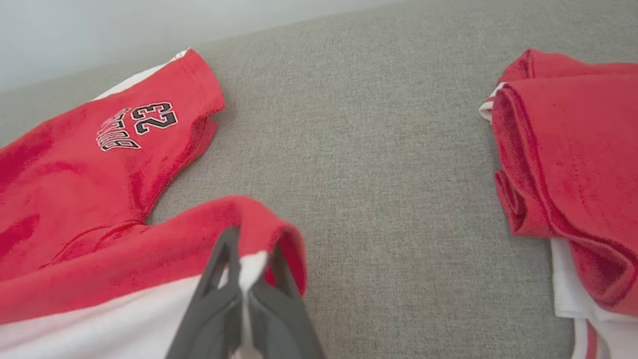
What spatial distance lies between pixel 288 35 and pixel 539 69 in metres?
0.143

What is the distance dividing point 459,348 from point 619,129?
0.096m

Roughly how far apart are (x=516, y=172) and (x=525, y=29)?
0.111 m

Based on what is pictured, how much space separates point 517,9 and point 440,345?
0.633 feet

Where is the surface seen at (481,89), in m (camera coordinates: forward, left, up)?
(0.209, -0.079, 0.044)

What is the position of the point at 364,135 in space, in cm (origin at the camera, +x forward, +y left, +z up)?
(20.2, -2.2, 2.2)

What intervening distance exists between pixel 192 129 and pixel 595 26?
0.222 metres

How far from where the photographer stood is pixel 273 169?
197 mm

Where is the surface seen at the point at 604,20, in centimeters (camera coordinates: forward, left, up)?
(23.0, -15.0, 8.4)

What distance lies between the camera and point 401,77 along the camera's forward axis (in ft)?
0.722

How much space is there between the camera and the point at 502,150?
168mm

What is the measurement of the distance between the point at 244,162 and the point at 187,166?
3.5cm

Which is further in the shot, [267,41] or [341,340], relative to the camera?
[267,41]

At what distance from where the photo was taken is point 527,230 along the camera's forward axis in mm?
154

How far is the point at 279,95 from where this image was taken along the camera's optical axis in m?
0.224

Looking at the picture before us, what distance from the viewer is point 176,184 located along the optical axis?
0.205 metres

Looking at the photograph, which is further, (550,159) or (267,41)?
(267,41)

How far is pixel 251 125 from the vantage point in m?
0.216

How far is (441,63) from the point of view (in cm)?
22.2

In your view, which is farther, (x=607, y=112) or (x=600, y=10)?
(x=600, y=10)

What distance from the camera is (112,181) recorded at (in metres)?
0.205
